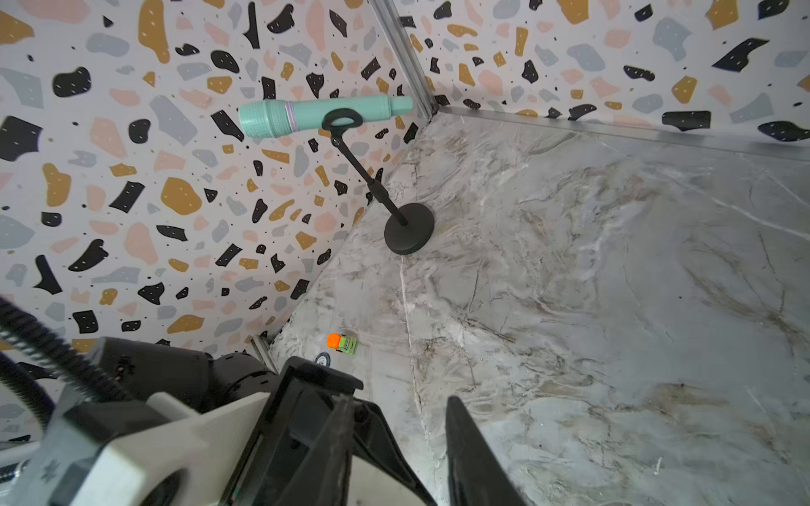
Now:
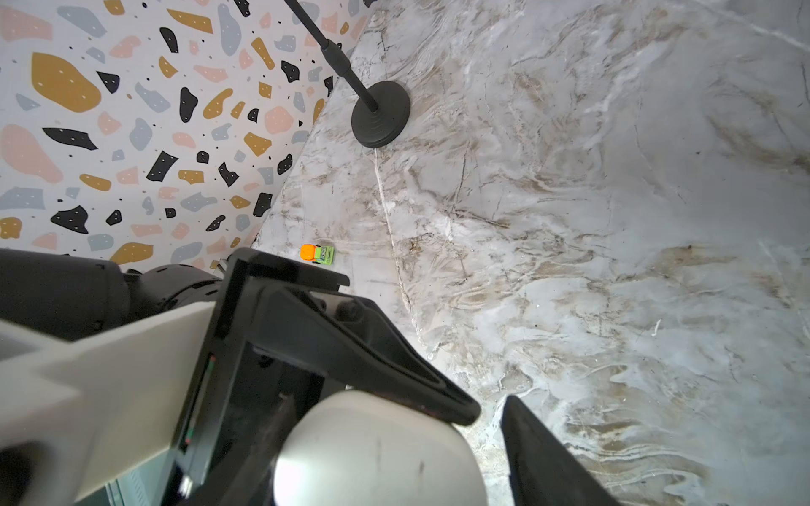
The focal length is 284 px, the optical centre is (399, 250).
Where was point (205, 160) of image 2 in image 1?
[262, 251]
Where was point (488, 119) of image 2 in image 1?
[498, 243]
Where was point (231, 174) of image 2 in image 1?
[280, 263]
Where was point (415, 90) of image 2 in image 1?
[439, 212]
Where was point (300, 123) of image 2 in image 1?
[342, 225]
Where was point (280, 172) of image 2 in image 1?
[319, 263]
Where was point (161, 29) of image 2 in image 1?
[254, 161]
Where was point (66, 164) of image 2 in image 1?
[163, 251]
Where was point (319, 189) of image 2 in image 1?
[350, 283]
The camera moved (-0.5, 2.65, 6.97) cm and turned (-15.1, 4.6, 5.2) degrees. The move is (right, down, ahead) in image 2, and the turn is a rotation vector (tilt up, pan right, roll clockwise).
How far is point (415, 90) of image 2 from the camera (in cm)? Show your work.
Match in image 1: (439, 212)
Lens distortion: small, but non-square pixels can throw off triangulation
Depth ≈ 48.9 cm
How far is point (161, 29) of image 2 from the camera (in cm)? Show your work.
Match in image 1: (254, 161)
Lens distortion: small, but non-square pixels can throw off triangulation
Depth ≈ 41.9 cm
